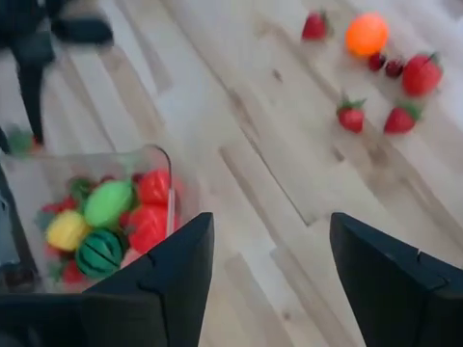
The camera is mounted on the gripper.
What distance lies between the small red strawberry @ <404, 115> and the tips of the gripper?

Roughly 12.8 inches.

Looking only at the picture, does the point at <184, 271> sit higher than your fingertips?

No.

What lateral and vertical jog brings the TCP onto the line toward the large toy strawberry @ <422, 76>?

Right: 7.5 inches; up: 1.2 inches.

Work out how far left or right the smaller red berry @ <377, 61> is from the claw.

Right: 6.0 inches.

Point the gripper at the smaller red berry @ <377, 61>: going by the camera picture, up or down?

Up.

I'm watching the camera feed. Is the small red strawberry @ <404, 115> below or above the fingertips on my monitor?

Above.

